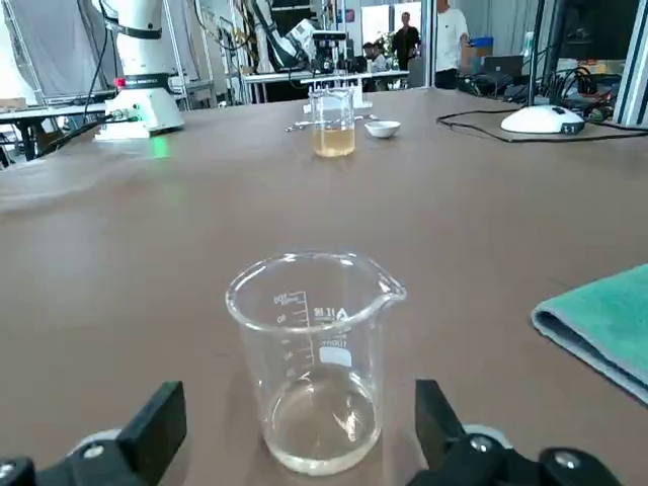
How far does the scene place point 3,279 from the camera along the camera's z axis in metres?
0.33

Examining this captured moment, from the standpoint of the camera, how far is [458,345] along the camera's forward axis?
215 millimetres

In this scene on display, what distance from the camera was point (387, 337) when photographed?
0.23 metres

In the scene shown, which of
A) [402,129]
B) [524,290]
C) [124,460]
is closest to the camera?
[124,460]

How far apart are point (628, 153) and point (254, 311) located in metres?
0.60

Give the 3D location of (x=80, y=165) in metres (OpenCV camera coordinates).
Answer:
(-0.474, -0.153, 0.754)

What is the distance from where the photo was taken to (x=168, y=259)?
34.3cm

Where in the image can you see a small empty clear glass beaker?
(315, 365)

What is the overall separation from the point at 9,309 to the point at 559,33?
5.135ft

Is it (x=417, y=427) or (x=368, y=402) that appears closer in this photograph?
(x=417, y=427)

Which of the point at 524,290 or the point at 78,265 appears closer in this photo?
the point at 524,290

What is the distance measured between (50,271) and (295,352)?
0.28 meters

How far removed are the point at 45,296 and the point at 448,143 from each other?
2.044 feet

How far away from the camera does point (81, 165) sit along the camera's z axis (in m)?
0.75

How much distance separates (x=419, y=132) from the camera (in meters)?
0.80

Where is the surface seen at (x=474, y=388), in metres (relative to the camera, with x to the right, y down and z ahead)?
(0.071, 0.069, 0.187)

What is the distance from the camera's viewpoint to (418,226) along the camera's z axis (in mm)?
367

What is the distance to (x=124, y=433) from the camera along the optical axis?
11.7cm
